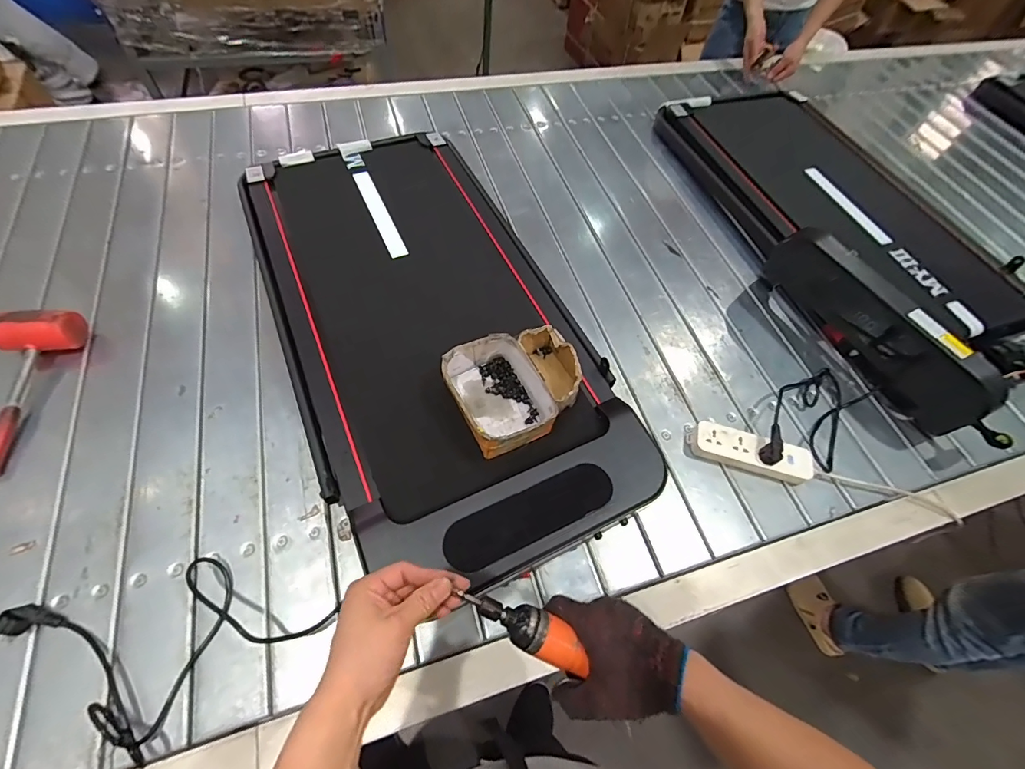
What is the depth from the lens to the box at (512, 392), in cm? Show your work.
Edge pixels: (458, 407), (577, 356)
Real span parallel to the image plane: about 22.2 cm
Span in the image = sqrt((577 - 458)^2 + (407 - 356)^2) = 129 px
Focal length: about 440 px
Depth = focal length * real span / span in the image = 440 * 22.2 / 129 = 75.7 cm
